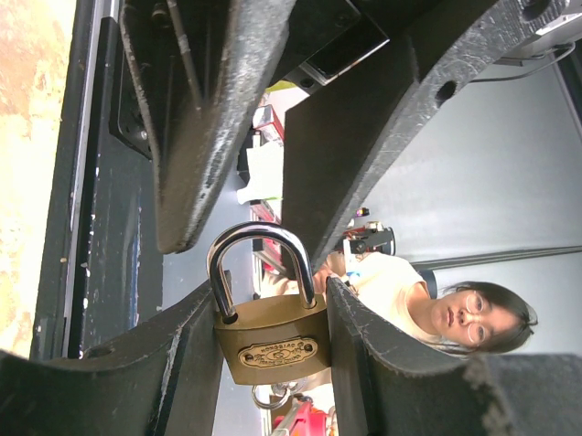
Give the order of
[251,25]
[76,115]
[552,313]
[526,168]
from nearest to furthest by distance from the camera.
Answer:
[251,25]
[76,115]
[552,313]
[526,168]

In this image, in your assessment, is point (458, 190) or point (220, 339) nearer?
point (220, 339)

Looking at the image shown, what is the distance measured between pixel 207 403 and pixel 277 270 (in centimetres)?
92.6

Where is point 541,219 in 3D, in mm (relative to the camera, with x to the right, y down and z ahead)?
(1605, 11, 2236)

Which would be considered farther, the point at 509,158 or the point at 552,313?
the point at 509,158

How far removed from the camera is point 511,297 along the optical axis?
83.1 centimetres

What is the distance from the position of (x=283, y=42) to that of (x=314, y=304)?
79mm

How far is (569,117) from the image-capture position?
235.9 centimetres

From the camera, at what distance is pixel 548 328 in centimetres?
208.1

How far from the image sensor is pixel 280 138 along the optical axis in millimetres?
829

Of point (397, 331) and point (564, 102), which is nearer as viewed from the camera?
point (397, 331)

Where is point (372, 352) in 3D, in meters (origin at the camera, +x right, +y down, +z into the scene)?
(0.016, 0.026, 0.069)

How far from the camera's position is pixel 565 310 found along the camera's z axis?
210.0 cm

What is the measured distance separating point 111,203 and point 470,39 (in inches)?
12.40

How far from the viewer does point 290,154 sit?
141 mm

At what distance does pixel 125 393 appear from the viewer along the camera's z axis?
0.172 feet

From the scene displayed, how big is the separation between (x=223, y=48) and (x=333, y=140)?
5.5 cm

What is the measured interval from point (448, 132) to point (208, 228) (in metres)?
2.38

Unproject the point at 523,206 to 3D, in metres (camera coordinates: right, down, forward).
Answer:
(1.513, -0.078, 2.269)

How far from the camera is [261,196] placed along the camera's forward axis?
0.79 meters

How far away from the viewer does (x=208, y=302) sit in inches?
4.27

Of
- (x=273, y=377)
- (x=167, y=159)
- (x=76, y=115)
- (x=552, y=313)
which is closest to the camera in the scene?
(x=167, y=159)

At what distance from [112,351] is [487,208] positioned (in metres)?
2.60
